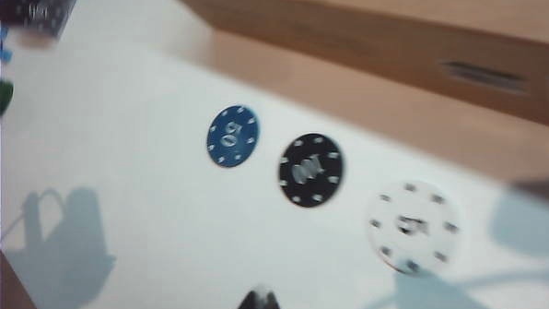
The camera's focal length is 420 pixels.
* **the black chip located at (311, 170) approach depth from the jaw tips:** 4.4 inches
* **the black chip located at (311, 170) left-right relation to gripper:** Right
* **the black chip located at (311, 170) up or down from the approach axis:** Down
